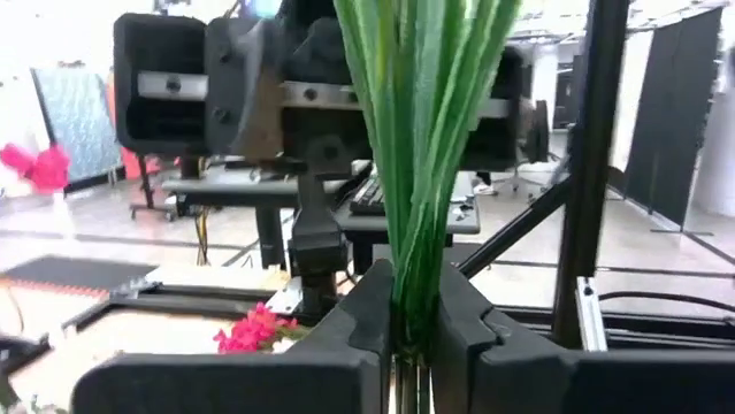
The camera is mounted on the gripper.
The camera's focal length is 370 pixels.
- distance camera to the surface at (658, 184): 12 ft
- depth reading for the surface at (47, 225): 12 ft
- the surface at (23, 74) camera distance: 14 ft
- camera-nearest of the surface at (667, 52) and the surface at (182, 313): The surface at (182, 313)
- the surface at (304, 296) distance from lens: 2 ft
